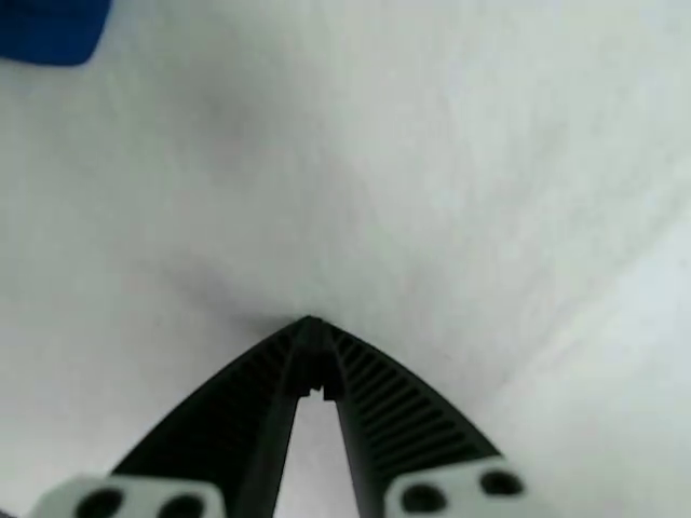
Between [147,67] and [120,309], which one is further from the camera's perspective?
[120,309]

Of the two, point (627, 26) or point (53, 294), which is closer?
point (627, 26)

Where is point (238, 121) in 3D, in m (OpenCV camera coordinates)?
(-0.022, -0.028, 0.099)

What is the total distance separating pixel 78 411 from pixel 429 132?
4.43 inches

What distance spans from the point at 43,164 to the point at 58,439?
75mm

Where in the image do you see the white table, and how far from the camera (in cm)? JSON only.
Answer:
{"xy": [432, 140], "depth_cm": 10.0}

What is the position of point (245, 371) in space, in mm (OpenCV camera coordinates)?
(-21, 24, 104)

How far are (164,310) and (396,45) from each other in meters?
0.078

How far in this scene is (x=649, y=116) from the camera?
0.097 m

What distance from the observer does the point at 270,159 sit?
10.2 cm

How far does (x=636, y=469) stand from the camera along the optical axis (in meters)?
0.132

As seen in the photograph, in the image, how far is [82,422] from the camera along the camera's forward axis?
0.424 ft

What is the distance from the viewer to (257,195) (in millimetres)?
105

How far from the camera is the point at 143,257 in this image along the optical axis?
0.364ft

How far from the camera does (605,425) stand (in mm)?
126

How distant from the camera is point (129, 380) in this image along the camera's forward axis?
0.124 meters

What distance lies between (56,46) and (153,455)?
78 millimetres
